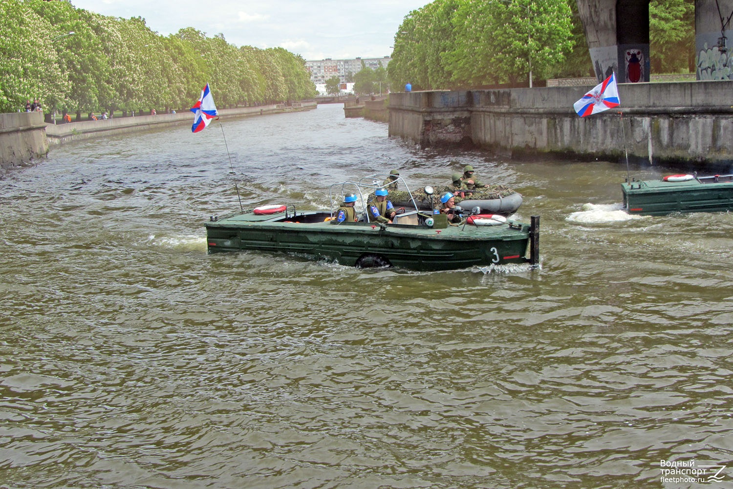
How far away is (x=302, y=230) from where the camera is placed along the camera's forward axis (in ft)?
41.8

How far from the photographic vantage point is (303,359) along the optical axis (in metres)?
8.68

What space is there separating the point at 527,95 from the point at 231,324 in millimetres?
20757

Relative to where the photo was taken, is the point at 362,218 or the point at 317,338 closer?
the point at 317,338

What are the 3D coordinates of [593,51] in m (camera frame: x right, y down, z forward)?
(9.59, -8.15, 29.36)

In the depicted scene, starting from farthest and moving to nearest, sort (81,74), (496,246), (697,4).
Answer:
(81,74), (697,4), (496,246)

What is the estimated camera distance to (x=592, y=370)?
26.1 ft

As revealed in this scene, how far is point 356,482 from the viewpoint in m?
6.11

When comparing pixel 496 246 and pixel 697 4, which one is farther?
pixel 697 4

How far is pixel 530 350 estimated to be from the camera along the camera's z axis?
858cm

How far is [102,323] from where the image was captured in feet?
34.2

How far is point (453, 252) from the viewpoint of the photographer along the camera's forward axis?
1168 centimetres

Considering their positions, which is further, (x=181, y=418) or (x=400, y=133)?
(x=400, y=133)

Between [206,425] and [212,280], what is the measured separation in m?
5.51

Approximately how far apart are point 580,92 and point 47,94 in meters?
41.2

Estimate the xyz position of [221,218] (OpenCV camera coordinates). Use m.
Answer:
(-2.95, -0.52, 14.10)

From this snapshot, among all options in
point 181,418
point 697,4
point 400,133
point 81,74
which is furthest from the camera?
point 81,74

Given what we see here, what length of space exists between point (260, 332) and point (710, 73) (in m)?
21.2

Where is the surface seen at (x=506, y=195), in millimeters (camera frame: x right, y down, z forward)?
(3182, -1116, 15789)

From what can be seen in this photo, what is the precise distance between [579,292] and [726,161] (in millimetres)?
12040

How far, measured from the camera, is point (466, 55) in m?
46.2

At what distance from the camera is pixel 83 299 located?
1176cm

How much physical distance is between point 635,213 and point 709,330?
685cm
